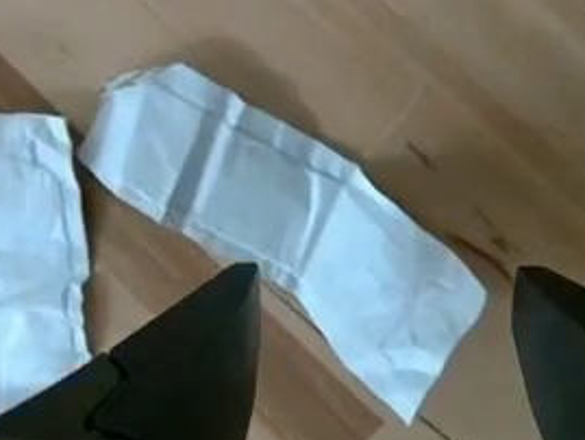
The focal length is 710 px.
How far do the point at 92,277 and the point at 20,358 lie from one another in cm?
2.4

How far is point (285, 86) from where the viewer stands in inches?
5.01

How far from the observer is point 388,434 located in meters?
0.14

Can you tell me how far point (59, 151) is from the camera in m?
0.14

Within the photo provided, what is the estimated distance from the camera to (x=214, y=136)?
129 millimetres

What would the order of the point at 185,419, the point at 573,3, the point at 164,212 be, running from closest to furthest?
the point at 185,419
the point at 573,3
the point at 164,212

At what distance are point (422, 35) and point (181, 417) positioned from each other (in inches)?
3.07

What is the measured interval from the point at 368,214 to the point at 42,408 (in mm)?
69

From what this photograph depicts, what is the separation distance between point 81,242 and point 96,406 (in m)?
0.08

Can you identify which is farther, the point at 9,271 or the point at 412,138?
the point at 9,271

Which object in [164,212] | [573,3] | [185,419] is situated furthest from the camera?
[164,212]

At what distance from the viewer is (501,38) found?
0.12m

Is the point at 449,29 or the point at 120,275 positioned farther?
the point at 120,275

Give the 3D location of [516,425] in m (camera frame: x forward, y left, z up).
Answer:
(0.127, -0.041, -0.037)

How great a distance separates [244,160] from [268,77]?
1.6cm

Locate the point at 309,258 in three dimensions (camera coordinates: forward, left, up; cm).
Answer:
(12.9, -0.3, -0.7)

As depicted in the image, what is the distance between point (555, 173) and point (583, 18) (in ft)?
0.08

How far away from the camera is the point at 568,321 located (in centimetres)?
8.5

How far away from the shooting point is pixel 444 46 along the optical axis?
4.64 inches

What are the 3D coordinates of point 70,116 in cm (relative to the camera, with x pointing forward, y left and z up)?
(14.2, 4.4, 2.1)

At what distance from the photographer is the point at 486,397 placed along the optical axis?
128 mm

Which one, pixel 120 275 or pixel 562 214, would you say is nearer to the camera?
pixel 562 214

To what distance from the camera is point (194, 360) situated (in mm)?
76
